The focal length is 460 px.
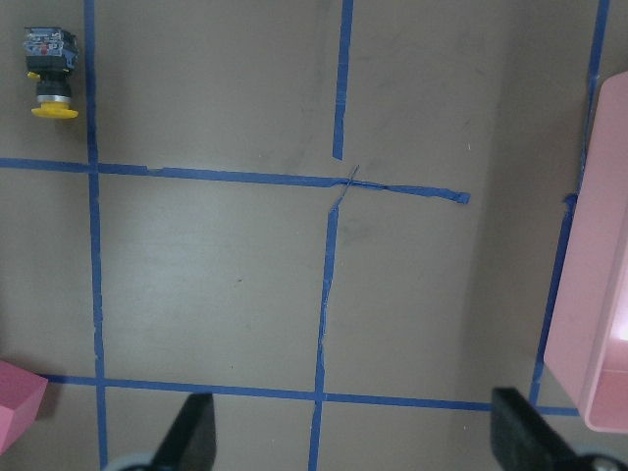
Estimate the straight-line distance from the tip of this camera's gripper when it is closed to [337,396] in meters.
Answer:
0.360

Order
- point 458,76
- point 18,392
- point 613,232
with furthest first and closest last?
point 18,392
point 458,76
point 613,232

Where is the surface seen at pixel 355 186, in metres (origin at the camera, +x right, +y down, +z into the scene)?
(0.040, -0.050, 0.453)

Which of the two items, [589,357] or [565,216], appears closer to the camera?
[589,357]

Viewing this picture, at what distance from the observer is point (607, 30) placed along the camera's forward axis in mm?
418

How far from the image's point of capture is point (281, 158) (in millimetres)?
448

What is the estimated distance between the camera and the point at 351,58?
42.7cm

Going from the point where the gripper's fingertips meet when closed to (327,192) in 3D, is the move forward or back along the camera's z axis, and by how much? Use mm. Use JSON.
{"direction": "forward", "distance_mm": 294}

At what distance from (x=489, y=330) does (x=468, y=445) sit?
140 mm

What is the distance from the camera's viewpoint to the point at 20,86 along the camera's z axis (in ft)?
1.440

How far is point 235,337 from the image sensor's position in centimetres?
48.8

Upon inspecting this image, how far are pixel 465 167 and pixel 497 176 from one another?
0.033 meters

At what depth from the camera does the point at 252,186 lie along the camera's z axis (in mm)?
454

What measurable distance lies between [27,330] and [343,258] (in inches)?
13.75

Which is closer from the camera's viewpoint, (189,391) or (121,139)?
(121,139)

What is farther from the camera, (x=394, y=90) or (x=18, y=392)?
(x=18, y=392)

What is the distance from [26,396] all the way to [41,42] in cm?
34.8

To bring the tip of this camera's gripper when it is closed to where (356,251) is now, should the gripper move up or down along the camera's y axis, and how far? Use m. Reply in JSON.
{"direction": "up", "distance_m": 0.043}

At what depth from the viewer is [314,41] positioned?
1.393ft

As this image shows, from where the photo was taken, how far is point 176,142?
44.6 cm

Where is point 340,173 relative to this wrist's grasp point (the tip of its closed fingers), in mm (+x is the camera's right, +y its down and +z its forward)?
(12, -121, 290)

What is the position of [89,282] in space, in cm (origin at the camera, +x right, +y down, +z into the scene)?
(-23.6, 4.7, 47.8)

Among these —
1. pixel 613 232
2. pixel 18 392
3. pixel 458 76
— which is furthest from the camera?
pixel 18 392

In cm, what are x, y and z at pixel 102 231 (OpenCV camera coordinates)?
(-21.8, -0.6, 46.6)

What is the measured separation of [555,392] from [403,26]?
413 mm

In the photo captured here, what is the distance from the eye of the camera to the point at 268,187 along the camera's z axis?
0.454m

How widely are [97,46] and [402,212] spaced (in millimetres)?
333
